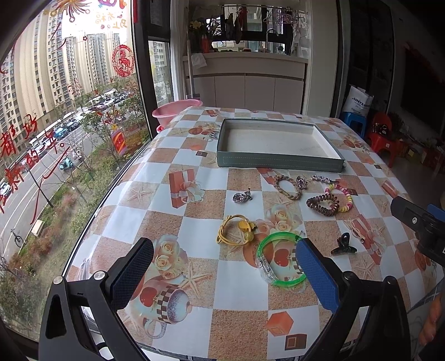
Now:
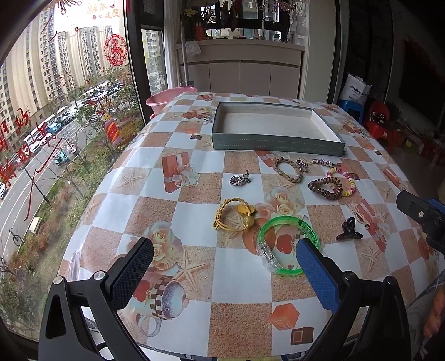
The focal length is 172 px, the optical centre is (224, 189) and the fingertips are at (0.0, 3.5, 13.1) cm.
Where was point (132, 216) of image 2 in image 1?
[140, 228]
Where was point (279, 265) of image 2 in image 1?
[276, 277]
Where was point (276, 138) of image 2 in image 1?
[277, 157]
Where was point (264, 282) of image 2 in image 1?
[262, 292]
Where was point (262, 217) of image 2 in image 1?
[261, 233]
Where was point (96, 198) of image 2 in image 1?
[105, 210]
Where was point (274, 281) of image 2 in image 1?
[270, 292]
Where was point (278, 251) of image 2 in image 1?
[275, 264]
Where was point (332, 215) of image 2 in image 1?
[328, 231]
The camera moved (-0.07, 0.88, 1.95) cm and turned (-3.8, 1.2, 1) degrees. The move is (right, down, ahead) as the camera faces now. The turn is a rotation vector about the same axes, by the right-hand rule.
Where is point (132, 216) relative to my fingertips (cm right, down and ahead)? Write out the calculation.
Match in image 1: (140, 228)
Lens distortion: too large to triangulate
Depth by eye ≈ 21.8 cm
Right of the camera ≈ -13.2 cm
Down from the camera ≈ 3.8 cm
Offset = (right, down, depth) - fingertips = (-13.2, 3.8, 21.8) - (0.0, 3.5, 13.1) = (-13.2, 0.3, 8.7) cm
Between the fingers? no
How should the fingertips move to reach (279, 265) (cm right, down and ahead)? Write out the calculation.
Match in image 1: (276, 277)
Lens distortion: too large to triangulate
Depth by eye ≈ 16.6 cm
Right of the camera ≈ 6.0 cm
Down from the camera ≈ 8.2 cm
Offset = (right, down, depth) - fingertips = (6.0, 8.2, 16.6) - (0.0, 3.5, 13.1) = (6.0, 4.7, 3.5) cm
Between the fingers? no
